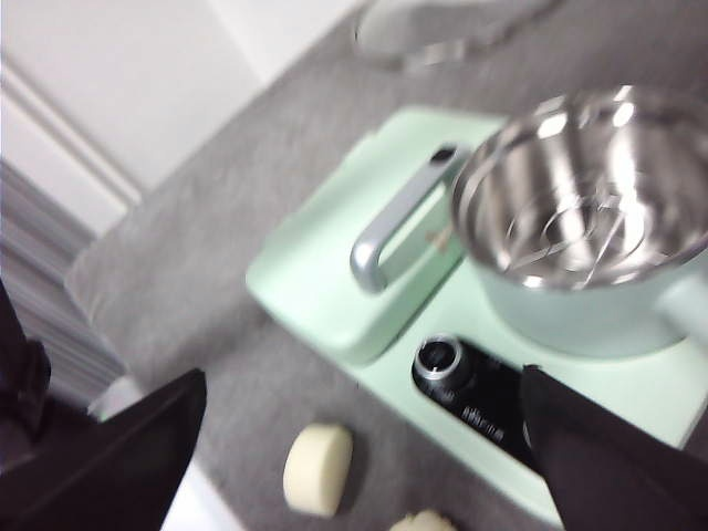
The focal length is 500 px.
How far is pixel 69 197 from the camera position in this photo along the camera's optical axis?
1398 millimetres

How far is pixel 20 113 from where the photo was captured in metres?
1.260

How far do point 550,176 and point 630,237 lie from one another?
64 millimetres

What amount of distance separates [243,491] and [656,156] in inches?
15.68

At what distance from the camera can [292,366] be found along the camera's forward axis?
48.2 cm

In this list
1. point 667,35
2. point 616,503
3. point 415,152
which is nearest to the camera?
point 616,503

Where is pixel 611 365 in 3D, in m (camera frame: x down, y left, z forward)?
(0.062, -0.150, 0.303)

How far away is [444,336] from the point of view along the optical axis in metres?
0.341

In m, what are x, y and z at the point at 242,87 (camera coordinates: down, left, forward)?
(-0.560, 0.381, 1.591)

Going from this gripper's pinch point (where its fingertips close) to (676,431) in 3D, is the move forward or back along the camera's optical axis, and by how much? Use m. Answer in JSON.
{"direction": "forward", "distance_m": 0.145}

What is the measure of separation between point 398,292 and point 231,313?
0.879 feet

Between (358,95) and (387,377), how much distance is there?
520 mm

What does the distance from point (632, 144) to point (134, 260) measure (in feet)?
2.163

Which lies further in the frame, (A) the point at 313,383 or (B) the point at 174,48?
(B) the point at 174,48

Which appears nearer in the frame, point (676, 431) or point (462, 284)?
point (676, 431)

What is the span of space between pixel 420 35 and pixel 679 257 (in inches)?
26.30

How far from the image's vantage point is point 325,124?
74.7 centimetres

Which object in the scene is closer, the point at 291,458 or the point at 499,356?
the point at 499,356

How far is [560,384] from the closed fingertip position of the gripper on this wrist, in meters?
0.044

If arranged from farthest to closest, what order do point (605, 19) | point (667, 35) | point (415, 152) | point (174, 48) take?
1. point (174, 48)
2. point (605, 19)
3. point (667, 35)
4. point (415, 152)

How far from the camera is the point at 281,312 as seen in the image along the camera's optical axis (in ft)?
1.361

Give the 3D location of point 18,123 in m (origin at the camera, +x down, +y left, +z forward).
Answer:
(-0.356, 0.872, 1.265)

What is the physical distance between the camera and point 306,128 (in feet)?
2.501

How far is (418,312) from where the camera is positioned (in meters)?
0.389

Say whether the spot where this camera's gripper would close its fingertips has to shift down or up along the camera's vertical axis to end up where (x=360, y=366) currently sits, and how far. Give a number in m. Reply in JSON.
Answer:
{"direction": "down", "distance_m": 0.049}

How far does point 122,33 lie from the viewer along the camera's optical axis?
132.5 cm

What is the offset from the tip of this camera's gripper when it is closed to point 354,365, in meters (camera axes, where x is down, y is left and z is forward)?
(0.048, 0.007, 0.257)
